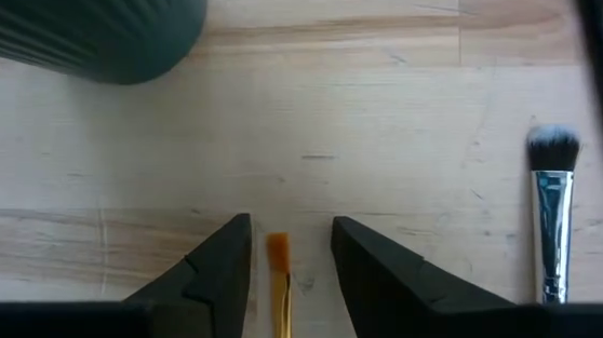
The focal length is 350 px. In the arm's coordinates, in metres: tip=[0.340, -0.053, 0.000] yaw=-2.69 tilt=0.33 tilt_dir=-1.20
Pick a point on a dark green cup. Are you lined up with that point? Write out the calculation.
Dark green cup: pixel (63, 19)
Spot straight below the gripper: (292, 229)
Offset right in the picture: about -0.046 m
Offset up in the picture: about 0.046 m
Picture right, in the arm's axes = (cos(yaw), sin(yaw)) = (cos(-2.69), sin(-2.69)) = (-0.900, -0.436)
Picture up, in the arm's axes = (-sin(yaw), cos(yaw)) = (0.436, -0.900)
Move = offset right * picture right + offset up * picture up = -0.046 * (-0.900, -0.436) + 0.046 * (0.436, -0.900) = (0.061, -0.021) m
Goal = tip + move = (0.340, -0.053) + (0.061, -0.021) = (0.401, -0.074) m
Length of the move = sqrt(0.061^2 + (-0.021)^2) = 0.065 m
Lined up (within 0.02 m)? 0.065 >= 0.02, so no
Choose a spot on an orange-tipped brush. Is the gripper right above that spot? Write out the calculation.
Orange-tipped brush: pixel (280, 284)
Spot straight below the gripper: (292, 229)
Offset right in the picture: about -0.005 m
Offset up in the picture: about -0.017 m
Picture right, in the arm's axes = (cos(yaw), sin(yaw)) = (cos(-2.69), sin(-2.69)) = (-0.900, -0.436)
Picture up, in the arm's axes = (-sin(yaw), cos(yaw)) = (0.436, -0.900)
Move = offset right * picture right + offset up * picture up = -0.005 * (-0.900, -0.436) + (-0.017) * (0.436, -0.900) = (-0.003, 0.017) m
Goal = tip + move = (0.340, -0.053) + (-0.003, 0.017) = (0.337, -0.036) m
Length of the move = sqrt((-0.003)^2 + 0.017^2) = 0.017 m
Lined up (within 0.02 m)? 0.017 < 0.02, so yes
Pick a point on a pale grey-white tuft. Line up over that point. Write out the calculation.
Pale grey-white tuft: pixel (553, 137)
Spot straight below the gripper: (292, 229)
Offset right in the picture: about 0.076 m
Offset up in the picture: about 0.028 m
Picture right, in the arm's axes = (cos(yaw), sin(yaw)) = (cos(-2.69), sin(-2.69)) = (-0.900, -0.436)
Picture up, in the arm's axes = (-sin(yaw), cos(yaw)) = (0.436, -0.900)
Move = offset right * picture right + offset up * picture up = 0.076 * (-0.900, -0.436) + 0.028 * (0.436, -0.900) = (-0.056, -0.058) m
Goal = tip + move = (0.340, -0.053) + (-0.056, -0.058) = (0.284, -0.111) m
Length of the move = sqrt((-0.056)^2 + (-0.058)^2) = 0.081 m
Lined up already (within 0.02 m)? 0.081 >= 0.02, so no
